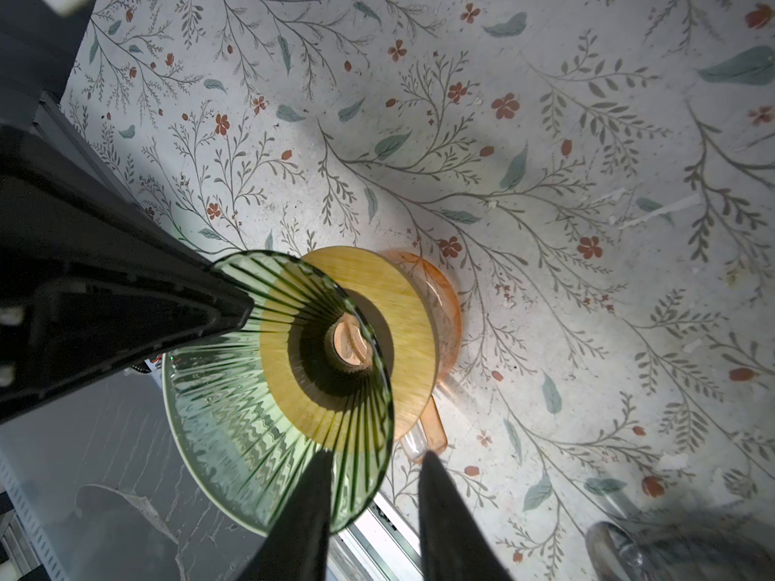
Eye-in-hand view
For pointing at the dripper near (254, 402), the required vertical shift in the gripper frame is down.
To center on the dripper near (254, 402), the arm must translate left.
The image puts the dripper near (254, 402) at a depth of 6.0 inches.
